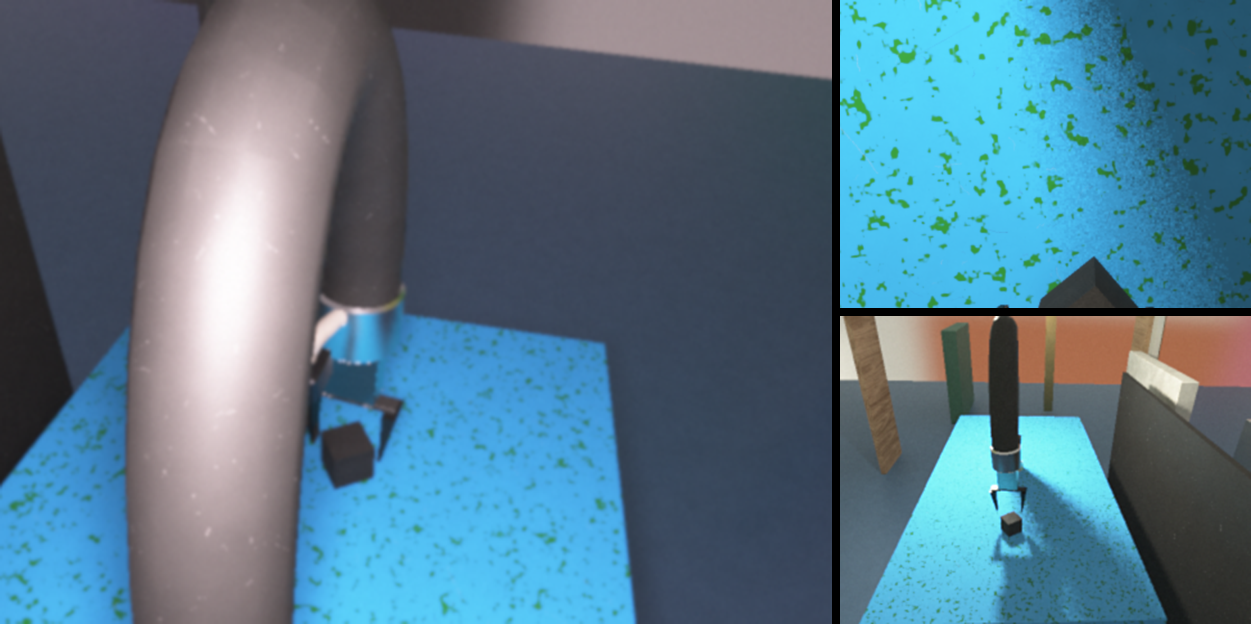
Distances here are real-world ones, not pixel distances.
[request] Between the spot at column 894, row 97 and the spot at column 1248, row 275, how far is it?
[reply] approx. 23.0 cm
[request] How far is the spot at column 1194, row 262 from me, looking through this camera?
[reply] approx. 19.4 cm
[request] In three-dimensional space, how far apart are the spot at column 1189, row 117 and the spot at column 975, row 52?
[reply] approx. 12.5 cm
